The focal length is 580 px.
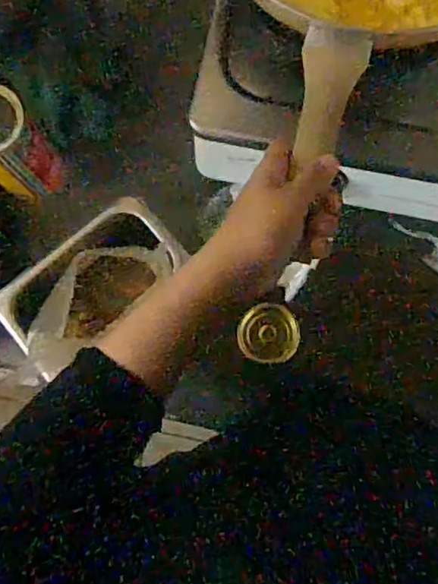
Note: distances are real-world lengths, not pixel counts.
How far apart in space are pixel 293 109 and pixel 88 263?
241mm

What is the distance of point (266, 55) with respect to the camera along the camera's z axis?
20.83 inches

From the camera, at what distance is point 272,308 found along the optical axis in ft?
1.983

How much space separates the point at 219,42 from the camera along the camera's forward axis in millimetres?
529

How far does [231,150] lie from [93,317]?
0.217 meters

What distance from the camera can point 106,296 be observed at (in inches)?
21.90

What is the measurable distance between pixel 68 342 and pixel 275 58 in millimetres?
329

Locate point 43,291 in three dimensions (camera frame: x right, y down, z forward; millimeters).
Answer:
(-163, -1, 543)

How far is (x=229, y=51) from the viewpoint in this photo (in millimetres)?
530

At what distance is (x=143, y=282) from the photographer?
0.563 m

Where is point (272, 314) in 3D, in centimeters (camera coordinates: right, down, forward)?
(5.6, 2.3, 60.6)

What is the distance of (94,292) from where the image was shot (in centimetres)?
55.3

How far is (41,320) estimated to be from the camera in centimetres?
54.2

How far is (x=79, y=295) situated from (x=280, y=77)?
0.278 metres

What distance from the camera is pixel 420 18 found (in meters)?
0.457

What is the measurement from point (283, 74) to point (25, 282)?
308 mm

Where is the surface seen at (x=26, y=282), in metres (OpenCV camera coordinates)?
(-0.178, -0.009, 0.539)

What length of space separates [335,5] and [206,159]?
0.644 ft
